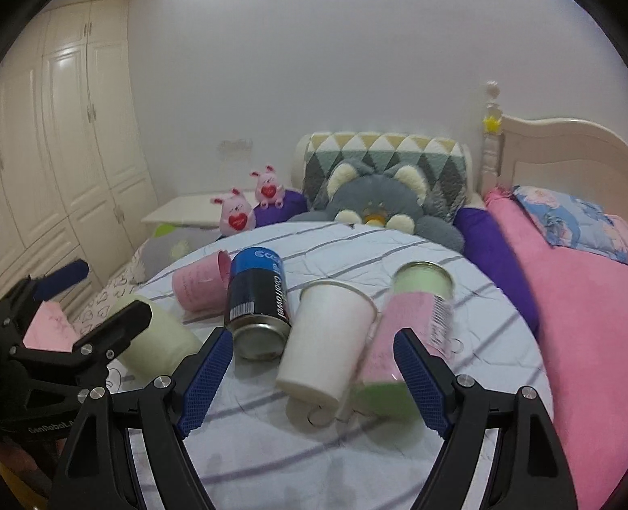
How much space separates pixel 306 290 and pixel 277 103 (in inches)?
46.40

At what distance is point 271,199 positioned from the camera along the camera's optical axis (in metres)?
0.90

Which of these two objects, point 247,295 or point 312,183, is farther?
point 312,183

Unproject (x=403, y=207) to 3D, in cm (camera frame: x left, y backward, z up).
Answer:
(-30.0, -79.5, 16.0)

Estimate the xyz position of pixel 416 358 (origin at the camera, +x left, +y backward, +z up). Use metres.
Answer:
(-0.041, -0.088, -0.041)

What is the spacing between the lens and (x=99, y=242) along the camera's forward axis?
1.28 meters

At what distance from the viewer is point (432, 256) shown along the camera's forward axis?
331 mm

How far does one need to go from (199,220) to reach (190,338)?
3.744 feet

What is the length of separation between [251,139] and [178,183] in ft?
2.45

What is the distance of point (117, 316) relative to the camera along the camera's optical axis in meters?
0.10

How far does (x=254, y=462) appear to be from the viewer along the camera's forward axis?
0.14 meters

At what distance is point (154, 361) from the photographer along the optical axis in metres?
0.16

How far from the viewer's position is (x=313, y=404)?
0.593 feet

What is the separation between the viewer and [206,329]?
10.17 inches

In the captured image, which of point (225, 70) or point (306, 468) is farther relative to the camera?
point (225, 70)

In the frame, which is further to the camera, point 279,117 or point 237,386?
point 279,117

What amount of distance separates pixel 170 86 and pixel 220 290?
1676 millimetres

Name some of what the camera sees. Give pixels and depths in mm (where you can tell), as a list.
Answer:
- pink bed (591, 313)
- pink-and-green canister (409, 325)
- grey plush toy (381, 203): 815 mm
- white cup (328, 336): 174 mm
